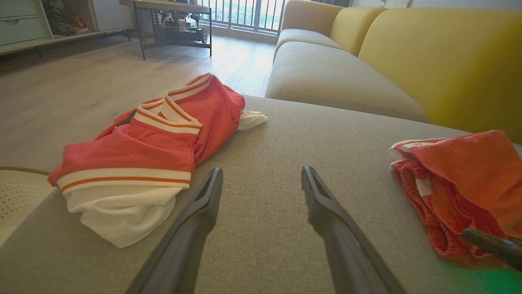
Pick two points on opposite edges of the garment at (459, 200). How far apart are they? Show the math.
True span ≈ 14.0 cm
Edge pixels: (452, 138), (467, 266)
Span in the image = sqrt((467 - 452)^2 + (266 - 138)^2) = 129 px
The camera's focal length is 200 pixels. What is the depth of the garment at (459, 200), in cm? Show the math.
Distance = focal length * true span / span in the image = 200 * 14.0 / 129 = 21.7 cm
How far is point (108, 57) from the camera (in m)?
1.76
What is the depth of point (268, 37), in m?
3.49
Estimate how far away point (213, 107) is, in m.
0.28
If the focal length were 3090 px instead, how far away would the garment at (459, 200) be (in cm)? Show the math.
Distance = focal length * true span / span in the image = 3090 * 14.0 / 129 = 335.3 cm
